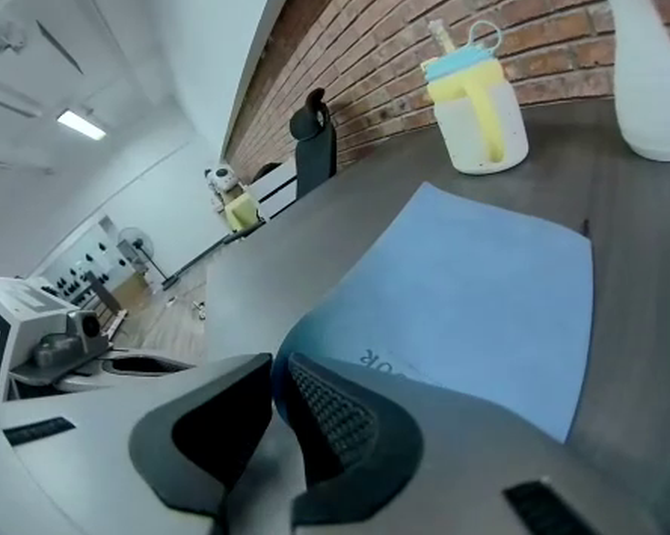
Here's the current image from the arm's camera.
<question>Could you estimate how far the spot at pixel [272, 193] is from the camera? Tell me briefly.</question>
<answer>From the viewpoint of this photo, the spot at pixel [272, 193] is 47.4 inches away.</answer>
<question>Could you estimate how far the spot at pixel [338, 68] is from the camera? Tell me briefly.</question>
<answer>From the viewpoint of this photo, the spot at pixel [338, 68] is 26.7 inches away.</answer>
<question>Could you estimate how far the spot at pixel [153, 243] is from the camera? Tell me briefly.</question>
<answer>From the viewpoint of this photo, the spot at pixel [153, 243] is 124.7 inches away.</answer>
